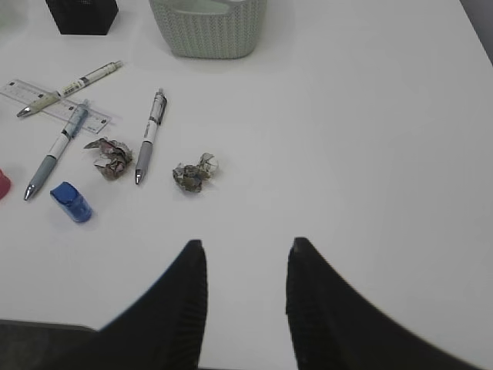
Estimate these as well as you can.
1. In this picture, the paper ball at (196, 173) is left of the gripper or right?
left
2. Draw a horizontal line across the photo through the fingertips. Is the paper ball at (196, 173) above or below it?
above
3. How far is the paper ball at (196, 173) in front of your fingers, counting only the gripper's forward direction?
about 25.7 cm
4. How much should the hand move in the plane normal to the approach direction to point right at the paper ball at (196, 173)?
left 4.5 cm, down 9.2 cm
